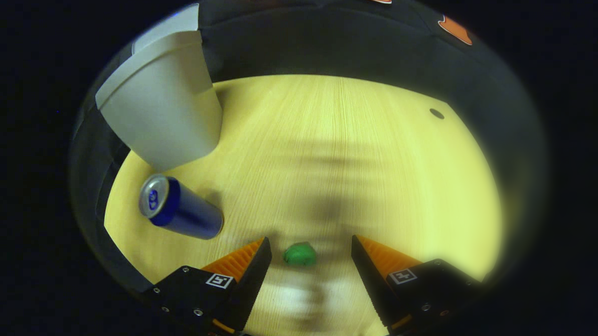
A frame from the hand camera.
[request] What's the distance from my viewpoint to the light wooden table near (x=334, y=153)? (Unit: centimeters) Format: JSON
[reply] {"value_cm": 25.0}
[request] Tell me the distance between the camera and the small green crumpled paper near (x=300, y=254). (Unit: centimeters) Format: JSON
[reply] {"value_cm": 15.5}
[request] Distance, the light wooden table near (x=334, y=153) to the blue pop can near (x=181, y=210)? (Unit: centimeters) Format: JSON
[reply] {"value_cm": 22.5}
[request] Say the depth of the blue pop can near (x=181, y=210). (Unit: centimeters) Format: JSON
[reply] {"value_cm": 11.9}
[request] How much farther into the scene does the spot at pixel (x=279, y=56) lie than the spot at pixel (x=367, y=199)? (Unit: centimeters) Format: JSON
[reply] {"value_cm": 18.1}
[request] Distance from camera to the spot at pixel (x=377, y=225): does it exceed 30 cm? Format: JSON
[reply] {"value": false}
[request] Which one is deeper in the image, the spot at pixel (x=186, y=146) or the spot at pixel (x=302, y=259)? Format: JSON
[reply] {"value": "spot at pixel (x=186, y=146)"}
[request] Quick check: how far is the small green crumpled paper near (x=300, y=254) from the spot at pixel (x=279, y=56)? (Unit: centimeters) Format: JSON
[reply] {"value_cm": 55.1}
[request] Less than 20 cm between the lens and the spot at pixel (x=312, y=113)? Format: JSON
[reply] {"value": false}
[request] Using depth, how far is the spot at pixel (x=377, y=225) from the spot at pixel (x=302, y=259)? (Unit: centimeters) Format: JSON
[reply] {"value_cm": 10.5}
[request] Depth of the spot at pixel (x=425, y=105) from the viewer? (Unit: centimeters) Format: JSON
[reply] {"value_cm": 34.3}
